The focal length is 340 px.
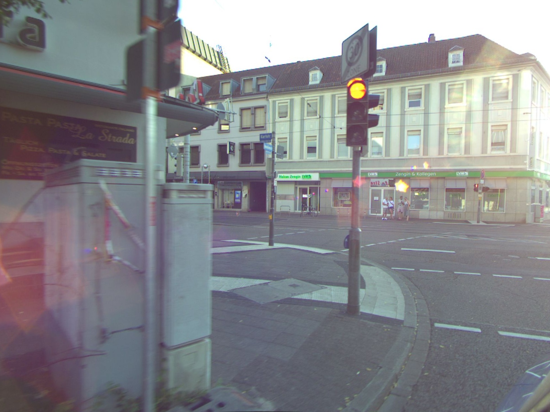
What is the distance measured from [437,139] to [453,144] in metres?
1.29

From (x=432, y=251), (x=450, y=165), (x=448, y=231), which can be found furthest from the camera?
(x=450, y=165)

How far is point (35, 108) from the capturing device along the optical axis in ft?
16.2

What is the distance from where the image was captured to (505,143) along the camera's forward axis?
2595 centimetres

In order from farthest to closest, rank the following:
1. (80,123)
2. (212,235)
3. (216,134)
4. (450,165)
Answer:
(216,134), (450,165), (212,235), (80,123)

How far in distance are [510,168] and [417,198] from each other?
6.51 m

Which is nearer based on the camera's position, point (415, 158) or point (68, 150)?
point (68, 150)

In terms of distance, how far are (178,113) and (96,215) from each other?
2757 millimetres

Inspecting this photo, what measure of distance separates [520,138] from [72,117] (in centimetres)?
2923

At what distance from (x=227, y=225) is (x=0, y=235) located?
15345 mm

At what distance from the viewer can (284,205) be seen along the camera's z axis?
32.6 metres

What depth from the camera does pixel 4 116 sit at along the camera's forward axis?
466 centimetres

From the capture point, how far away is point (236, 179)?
3453 centimetres

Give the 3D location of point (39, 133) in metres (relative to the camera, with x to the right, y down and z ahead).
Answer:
(-3.52, -1.04, 4.95)

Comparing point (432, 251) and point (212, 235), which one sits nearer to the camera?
point (432, 251)

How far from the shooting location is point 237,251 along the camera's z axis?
30.9 feet

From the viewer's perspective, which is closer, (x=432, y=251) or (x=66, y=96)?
(x=66, y=96)

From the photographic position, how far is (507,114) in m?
25.6

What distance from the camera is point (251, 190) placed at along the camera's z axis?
34.7 meters

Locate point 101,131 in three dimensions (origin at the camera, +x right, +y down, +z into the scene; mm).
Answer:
(-2891, -1192, 5549)

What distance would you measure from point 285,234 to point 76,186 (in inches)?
368

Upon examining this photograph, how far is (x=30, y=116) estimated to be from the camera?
4.90 meters

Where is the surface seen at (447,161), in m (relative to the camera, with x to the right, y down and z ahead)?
(13.48, -3.34, 27.20)
